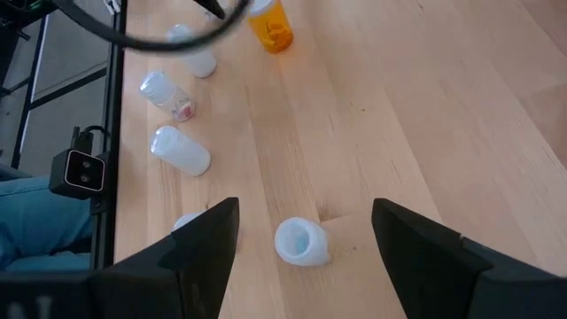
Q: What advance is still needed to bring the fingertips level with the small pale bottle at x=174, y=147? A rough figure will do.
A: 16 cm or so.
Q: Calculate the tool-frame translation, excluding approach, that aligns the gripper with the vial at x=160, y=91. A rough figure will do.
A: Shift it 14 cm left and 2 cm up.
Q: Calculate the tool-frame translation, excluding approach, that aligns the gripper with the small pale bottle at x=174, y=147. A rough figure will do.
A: You'd move 11 cm left and 3 cm down.
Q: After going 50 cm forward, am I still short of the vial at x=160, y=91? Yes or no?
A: no
